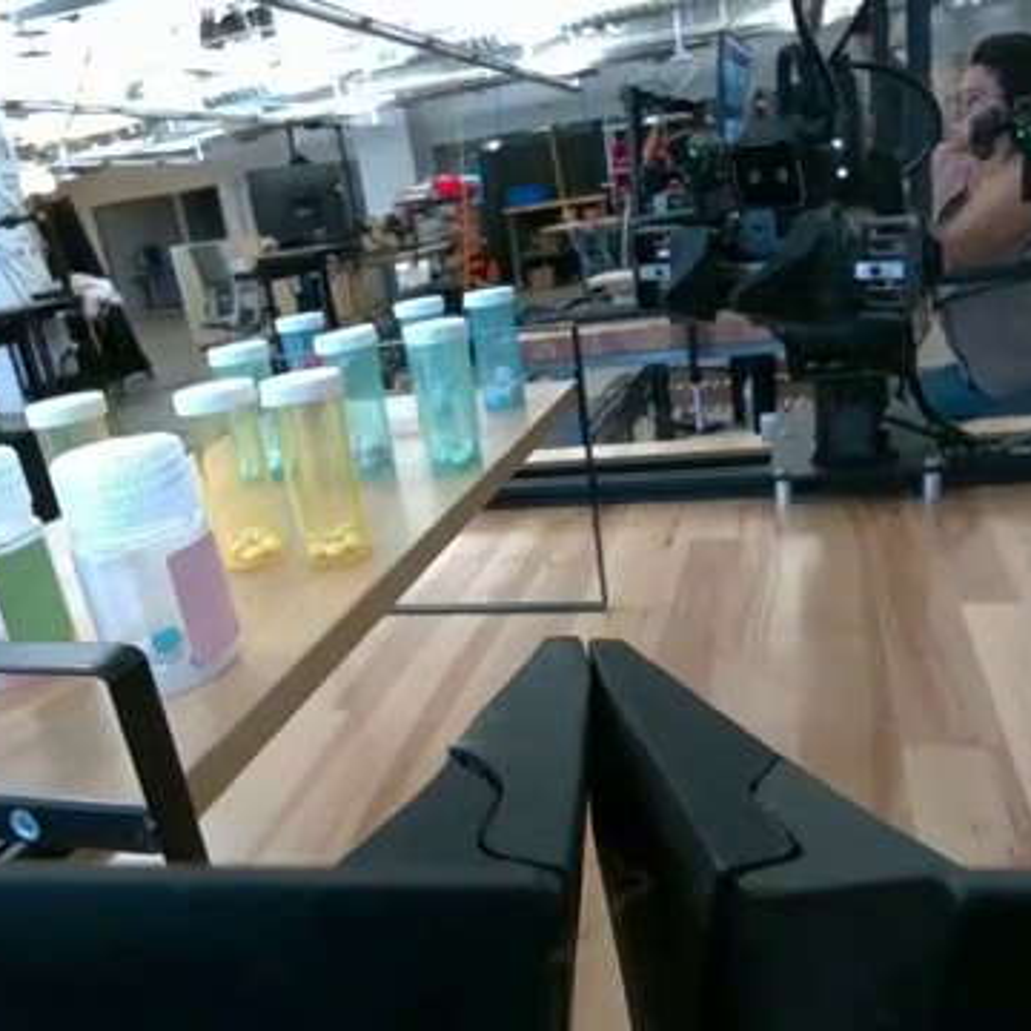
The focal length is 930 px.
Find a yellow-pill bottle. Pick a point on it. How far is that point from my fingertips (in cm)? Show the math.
Where the fingertips would meet: at (601, 686), depth ≈ 11.0 cm
Yellow-pill bottle: at (302, 396), depth ≈ 29.0 cm
Forward = object depth - fingertip depth = 29.0 - 11.0 = 18.0 cm
Right of the fingertips ≈ -7.7 cm
Down from the fingertips ≈ -5.9 cm
Distance = sqrt(forward^2 + right^2 + down^2) = sqrt(18.0^2 + (-7.7)^2 + (-5.9)^2) = 20.4 cm
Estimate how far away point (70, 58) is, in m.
4.097
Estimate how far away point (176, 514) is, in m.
0.229
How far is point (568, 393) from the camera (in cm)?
51.9
